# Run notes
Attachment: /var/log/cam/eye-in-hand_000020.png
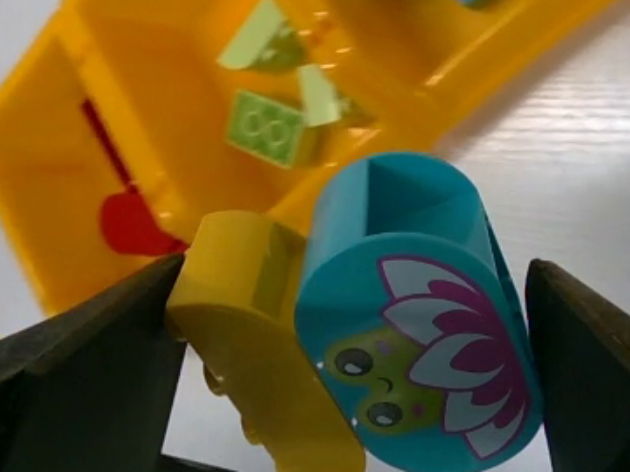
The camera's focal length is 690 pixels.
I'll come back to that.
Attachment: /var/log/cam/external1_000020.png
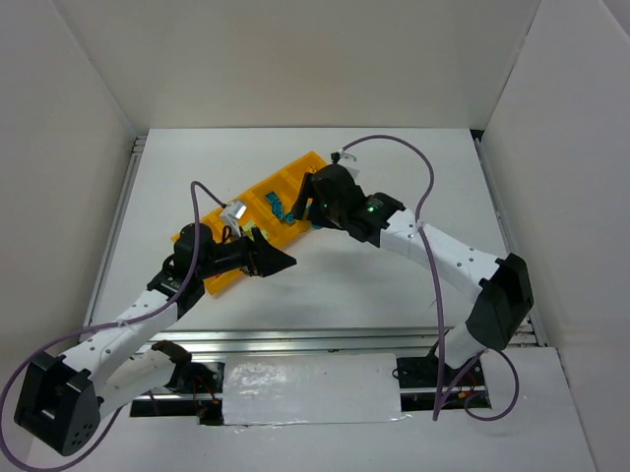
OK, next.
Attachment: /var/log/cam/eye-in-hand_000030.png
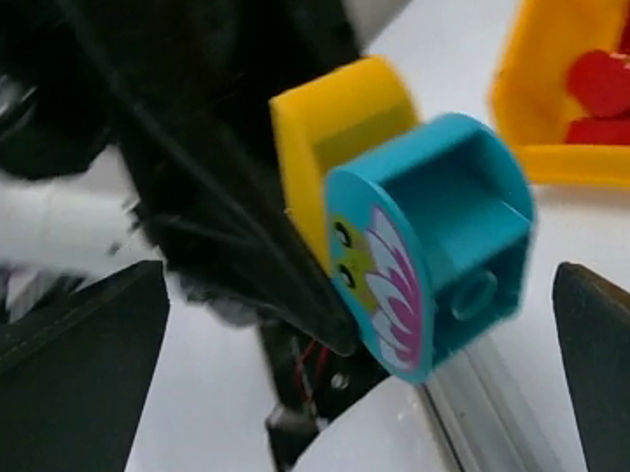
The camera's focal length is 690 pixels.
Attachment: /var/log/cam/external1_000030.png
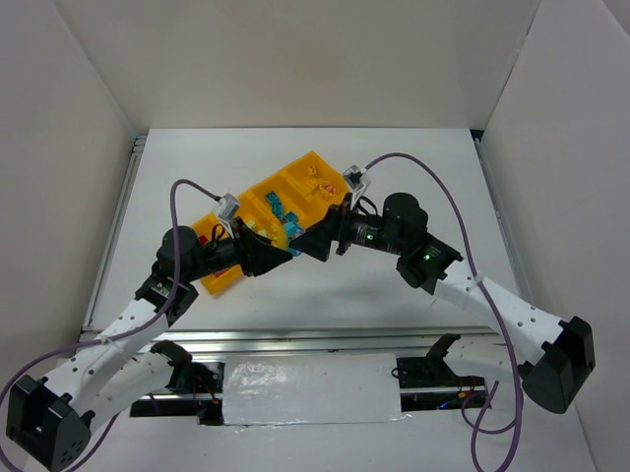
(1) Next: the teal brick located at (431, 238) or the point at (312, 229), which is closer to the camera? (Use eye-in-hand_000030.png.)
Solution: teal brick located at (431, 238)
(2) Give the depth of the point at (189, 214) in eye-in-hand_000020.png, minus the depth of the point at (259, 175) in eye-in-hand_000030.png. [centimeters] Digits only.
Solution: 15.2
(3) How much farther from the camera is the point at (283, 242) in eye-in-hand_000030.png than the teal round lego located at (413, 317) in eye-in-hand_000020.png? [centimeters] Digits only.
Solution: 7.2
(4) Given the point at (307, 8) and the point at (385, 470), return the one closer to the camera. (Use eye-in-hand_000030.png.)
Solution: point at (307, 8)
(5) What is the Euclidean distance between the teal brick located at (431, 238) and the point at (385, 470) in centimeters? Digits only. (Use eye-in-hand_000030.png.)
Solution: 37.8
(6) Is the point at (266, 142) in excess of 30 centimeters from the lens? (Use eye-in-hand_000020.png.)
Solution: Yes
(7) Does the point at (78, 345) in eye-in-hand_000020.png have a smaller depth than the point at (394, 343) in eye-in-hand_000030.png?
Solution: Yes
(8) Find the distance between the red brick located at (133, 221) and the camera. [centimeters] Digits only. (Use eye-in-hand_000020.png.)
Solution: 42.5
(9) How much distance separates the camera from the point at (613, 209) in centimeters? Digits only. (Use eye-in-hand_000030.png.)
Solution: 43.7
